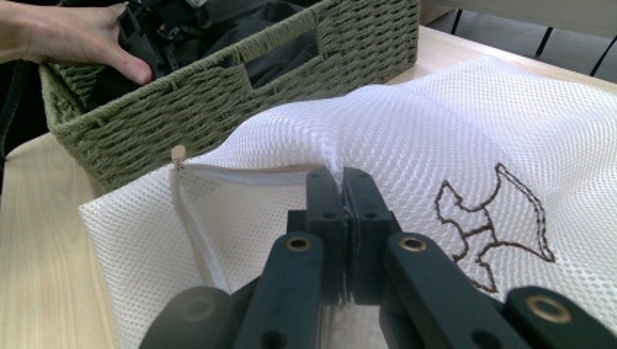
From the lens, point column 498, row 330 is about 49 mm away.
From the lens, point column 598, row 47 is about 1398 mm away.
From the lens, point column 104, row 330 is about 230 mm away.
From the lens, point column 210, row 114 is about 277 mm away.
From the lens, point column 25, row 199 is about 354 mm away.
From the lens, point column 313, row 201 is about 88 mm away.
